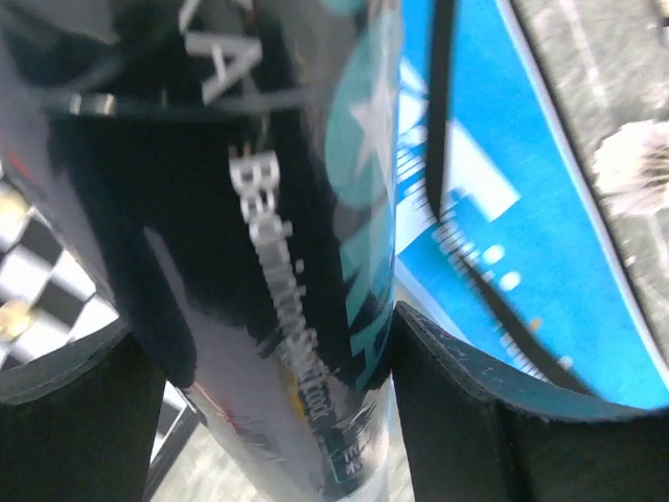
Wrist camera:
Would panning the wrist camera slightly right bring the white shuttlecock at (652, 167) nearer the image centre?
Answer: yes
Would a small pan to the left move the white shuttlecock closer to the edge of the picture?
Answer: yes
